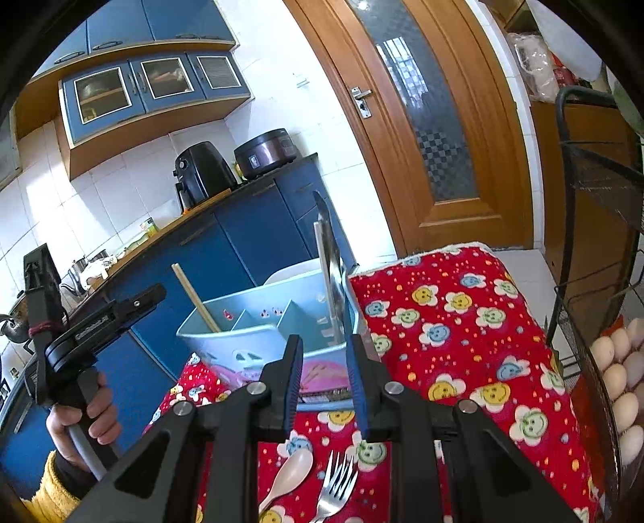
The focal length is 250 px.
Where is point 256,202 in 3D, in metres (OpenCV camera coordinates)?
(-0.273, -0.315, 0.952)

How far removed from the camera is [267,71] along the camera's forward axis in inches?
41.14

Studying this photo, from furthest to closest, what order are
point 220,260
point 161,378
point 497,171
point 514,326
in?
point 497,171
point 220,260
point 161,378
point 514,326

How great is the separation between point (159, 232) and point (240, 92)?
3.560 ft

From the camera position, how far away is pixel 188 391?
35.5cm

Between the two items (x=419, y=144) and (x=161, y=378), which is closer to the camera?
(x=161, y=378)

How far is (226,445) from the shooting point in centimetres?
5.1

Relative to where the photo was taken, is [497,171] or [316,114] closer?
[497,171]

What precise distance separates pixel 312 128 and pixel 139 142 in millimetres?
968

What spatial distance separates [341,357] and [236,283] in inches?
29.51

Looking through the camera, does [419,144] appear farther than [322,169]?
No

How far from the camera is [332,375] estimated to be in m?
0.202

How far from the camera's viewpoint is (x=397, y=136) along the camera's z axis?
105.9 centimetres

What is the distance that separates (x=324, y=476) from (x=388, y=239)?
1409 mm

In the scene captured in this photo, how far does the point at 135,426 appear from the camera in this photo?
1.542 ft

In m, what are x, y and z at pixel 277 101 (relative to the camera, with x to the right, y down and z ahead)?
(-0.270, -1.053, 1.163)

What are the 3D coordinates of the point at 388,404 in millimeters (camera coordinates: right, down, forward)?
(22, 42, 73)

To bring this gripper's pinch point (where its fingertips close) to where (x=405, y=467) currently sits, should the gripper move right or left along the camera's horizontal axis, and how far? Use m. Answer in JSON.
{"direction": "right", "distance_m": 0.019}

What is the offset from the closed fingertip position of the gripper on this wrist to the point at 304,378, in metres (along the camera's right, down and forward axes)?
(-0.018, 0.052, 0.079)

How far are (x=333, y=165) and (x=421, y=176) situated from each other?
49.8 centimetres

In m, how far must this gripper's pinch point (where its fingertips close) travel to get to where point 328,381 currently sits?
0.096

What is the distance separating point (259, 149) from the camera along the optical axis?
108.8cm

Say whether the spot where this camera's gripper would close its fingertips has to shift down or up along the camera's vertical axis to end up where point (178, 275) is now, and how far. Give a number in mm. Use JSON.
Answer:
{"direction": "up", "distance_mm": 41}

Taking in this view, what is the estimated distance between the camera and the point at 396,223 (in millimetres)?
1363

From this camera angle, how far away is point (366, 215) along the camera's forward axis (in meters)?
1.423

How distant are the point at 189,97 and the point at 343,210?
1.106 m

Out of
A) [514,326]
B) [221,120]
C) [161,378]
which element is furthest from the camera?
[221,120]
